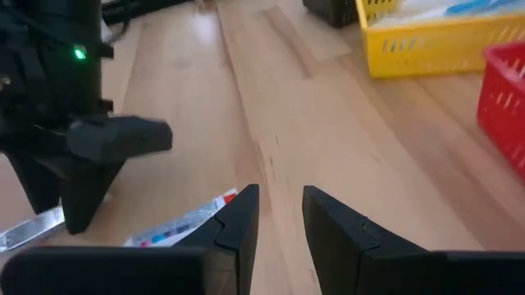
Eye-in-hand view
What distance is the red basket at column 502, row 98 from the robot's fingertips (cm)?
About 16.3cm
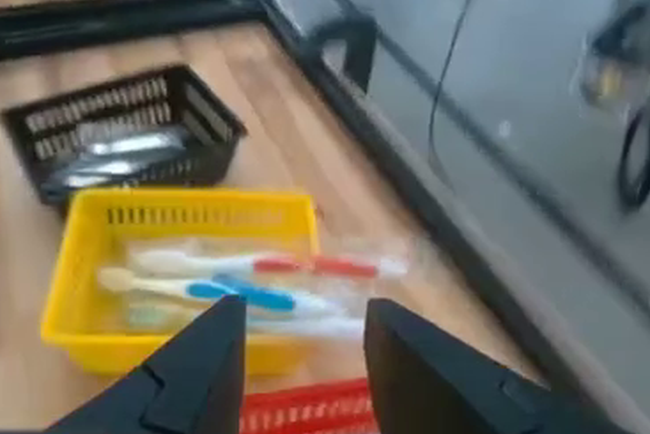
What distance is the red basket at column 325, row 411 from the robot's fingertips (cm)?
About 20.5cm
